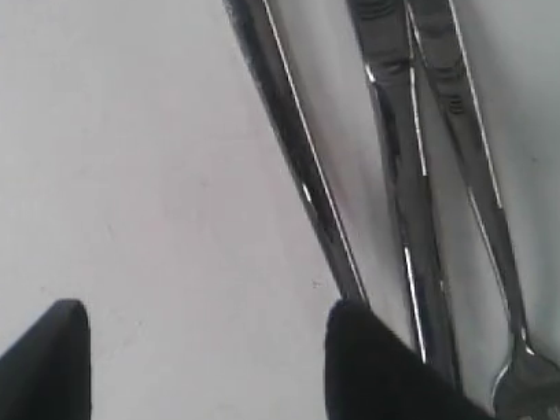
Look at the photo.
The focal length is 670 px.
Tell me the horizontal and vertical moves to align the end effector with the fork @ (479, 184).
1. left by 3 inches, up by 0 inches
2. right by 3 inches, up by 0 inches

2

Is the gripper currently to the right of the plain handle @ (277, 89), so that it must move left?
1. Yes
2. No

2

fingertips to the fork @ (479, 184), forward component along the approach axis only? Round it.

2 inches

